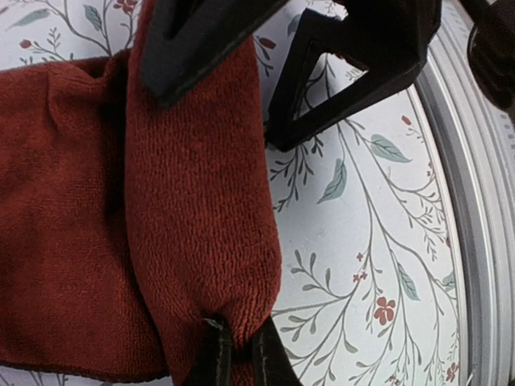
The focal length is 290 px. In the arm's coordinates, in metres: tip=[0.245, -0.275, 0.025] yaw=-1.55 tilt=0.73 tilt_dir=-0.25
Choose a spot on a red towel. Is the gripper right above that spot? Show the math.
Red towel: at (89, 186)
Where the gripper would land: (242, 324)
Offset right in the picture ≈ -0.060 m
Offset up in the picture ≈ 0.051 m
Picture right, in the arm's axes = (cos(yaw), sin(yaw)) = (cos(-1.55), sin(-1.55)) = (0.021, -1.000)
Picture up, in the arm's axes = (-sin(yaw), cos(yaw)) = (1.000, 0.021)
Move = offset right × picture right + offset up × picture up = -0.060 × (0.021, -1.000) + 0.051 × (1.000, 0.021) = (0.050, 0.061) m
Goal = tip + move = (0.245, -0.275) + (0.050, 0.061) = (0.295, -0.214) m
Length of the move = √(0.050² + 0.061²) = 0.079 m
Lined up (within 0.02 m)? 0.079 ≥ 0.02, so no
